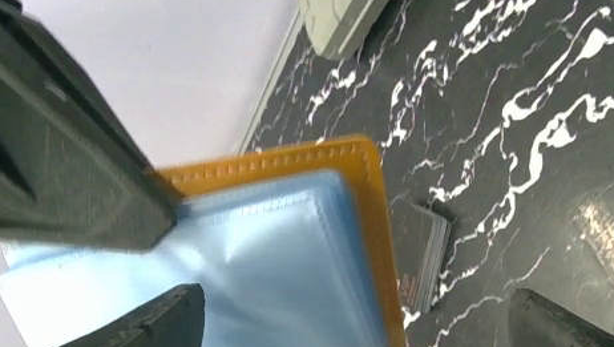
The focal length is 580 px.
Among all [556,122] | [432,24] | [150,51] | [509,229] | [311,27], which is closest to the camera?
[556,122]

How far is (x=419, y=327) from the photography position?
500mm

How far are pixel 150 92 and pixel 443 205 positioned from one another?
0.543 m

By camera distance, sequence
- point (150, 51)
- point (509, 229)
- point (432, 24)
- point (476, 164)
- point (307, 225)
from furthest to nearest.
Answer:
1. point (150, 51)
2. point (432, 24)
3. point (476, 164)
4. point (509, 229)
5. point (307, 225)

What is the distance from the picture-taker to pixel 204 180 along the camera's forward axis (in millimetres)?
158

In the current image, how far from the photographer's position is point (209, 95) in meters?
0.915

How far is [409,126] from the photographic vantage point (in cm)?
53.0

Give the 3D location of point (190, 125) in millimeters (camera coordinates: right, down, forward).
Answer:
(-183, -74, 953)

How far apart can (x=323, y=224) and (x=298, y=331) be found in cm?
3.1

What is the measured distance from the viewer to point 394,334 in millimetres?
156

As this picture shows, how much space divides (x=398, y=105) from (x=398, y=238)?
129mm

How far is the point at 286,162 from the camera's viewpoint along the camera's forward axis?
0.517ft

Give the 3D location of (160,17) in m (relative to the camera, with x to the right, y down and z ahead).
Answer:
(-0.187, -0.199, 0.789)

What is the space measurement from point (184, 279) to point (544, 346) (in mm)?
90

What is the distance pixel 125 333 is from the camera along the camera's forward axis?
108 millimetres

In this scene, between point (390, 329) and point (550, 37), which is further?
point (550, 37)

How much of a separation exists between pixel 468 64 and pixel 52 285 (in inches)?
15.19

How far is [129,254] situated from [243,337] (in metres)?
0.037

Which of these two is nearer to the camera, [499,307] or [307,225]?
[307,225]

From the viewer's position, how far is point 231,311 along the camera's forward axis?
5.95 inches

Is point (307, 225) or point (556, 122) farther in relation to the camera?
point (556, 122)

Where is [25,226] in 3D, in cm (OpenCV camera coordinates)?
(-7.1, 1.4, 15.2)

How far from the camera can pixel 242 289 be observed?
14.9 cm
